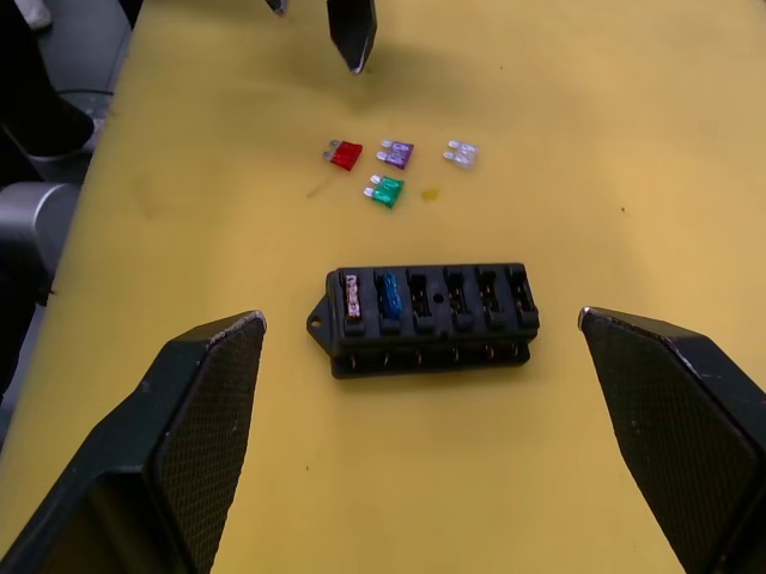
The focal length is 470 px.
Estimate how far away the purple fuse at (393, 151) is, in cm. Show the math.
True span ≈ 1.7 cm
Opposite edges: (383, 147), (409, 158)
Span in the image = √((409 − 383)² + (158 − 147)²) = 28 px
Depth = focal length × true span / span in the image = 470 × 1.7 / 28 = 28.5 cm
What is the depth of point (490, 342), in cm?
20.2
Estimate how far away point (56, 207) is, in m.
0.35
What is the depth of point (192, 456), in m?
0.07
